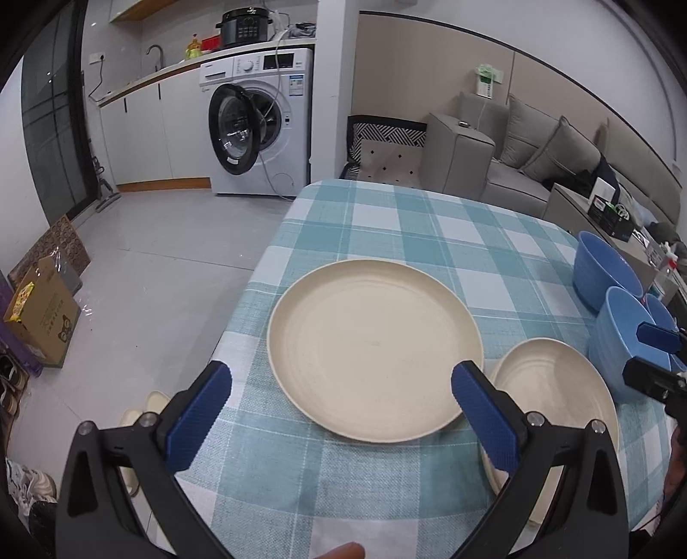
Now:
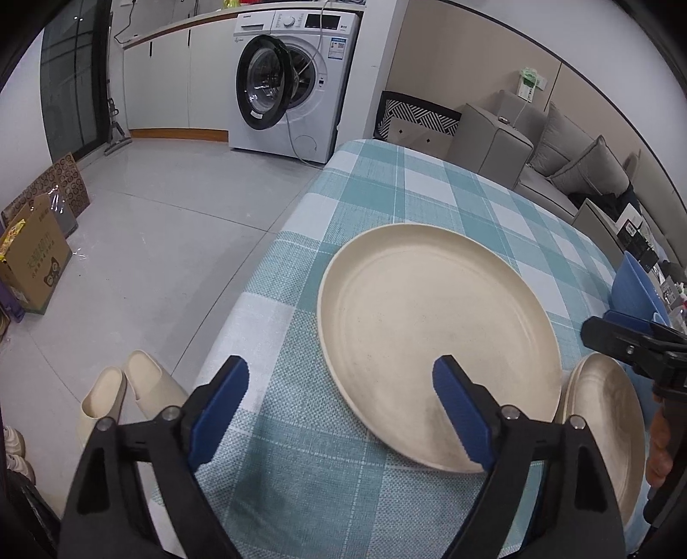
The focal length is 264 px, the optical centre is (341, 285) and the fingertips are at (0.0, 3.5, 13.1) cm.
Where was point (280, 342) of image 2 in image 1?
[250, 362]
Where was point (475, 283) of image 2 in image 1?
[404, 299]
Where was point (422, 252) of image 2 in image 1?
[356, 282]
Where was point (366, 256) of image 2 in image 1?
[307, 294]
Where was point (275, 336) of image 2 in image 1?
[247, 359]
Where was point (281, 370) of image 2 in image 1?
[251, 381]
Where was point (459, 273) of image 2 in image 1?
[389, 293]
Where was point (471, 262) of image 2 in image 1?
[401, 282]
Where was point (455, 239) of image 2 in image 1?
[385, 266]
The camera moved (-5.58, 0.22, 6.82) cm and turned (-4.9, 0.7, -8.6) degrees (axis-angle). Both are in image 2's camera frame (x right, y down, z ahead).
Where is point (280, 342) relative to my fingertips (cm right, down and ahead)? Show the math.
Same point in image 1: (250, 362)
Lens distortion: too large to triangulate
Depth by eye ≈ 15.7 cm
Right of the camera ≈ -3.8 cm
Down from the camera ≈ 3.5 cm
Offset = (right, down, depth) - fingertips = (-3.8, 3.5, 15.7) - (0.0, 3.5, 13.1) = (-3.8, 0.0, 2.6) cm
Between the fingers? no
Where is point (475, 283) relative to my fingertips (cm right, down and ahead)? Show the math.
Same point in image 1: (404, 299)
Lens distortion: too large to triangulate
Depth by eye ≈ 21.6 cm
Right of the camera ≈ 12.0 cm
Down from the camera ≈ -0.2 cm
Offset = (right, down, depth) - fingertips = (12.0, -0.2, 21.6) - (0.0, 3.5, 13.1) = (12.0, -3.7, 8.5) cm
Between the fingers? no
